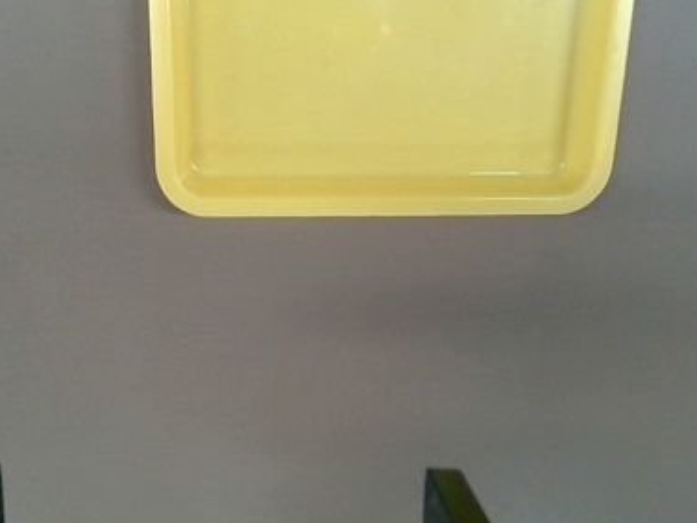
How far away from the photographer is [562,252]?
58.8cm

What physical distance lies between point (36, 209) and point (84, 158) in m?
0.056

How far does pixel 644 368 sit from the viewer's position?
2.076ft

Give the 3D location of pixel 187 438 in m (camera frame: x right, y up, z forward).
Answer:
(-0.136, -0.149, 0.599)

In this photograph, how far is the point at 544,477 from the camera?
2.151ft

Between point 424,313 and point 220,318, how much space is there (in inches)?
6.43

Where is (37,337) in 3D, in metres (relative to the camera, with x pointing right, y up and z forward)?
(-0.249, -0.061, 0.553)

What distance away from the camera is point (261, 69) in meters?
0.511

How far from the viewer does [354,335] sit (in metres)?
0.588

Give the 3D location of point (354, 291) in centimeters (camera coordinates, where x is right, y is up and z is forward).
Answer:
(0.3, -2.3, 57.5)

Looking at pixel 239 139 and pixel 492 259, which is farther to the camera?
pixel 492 259

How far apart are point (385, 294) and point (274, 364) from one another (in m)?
0.107

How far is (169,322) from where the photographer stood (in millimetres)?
564

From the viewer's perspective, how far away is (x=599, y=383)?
0.632 meters

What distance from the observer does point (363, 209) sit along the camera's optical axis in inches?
20.86

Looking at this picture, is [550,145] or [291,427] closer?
[550,145]

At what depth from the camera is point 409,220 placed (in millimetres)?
562

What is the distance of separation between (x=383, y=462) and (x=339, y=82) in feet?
1.066

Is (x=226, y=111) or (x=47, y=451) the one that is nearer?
(x=226, y=111)

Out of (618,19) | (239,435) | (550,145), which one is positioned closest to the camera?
(618,19)

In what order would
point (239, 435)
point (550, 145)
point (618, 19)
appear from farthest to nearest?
1. point (239, 435)
2. point (550, 145)
3. point (618, 19)

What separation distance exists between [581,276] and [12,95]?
461 millimetres

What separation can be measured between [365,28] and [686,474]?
0.481m
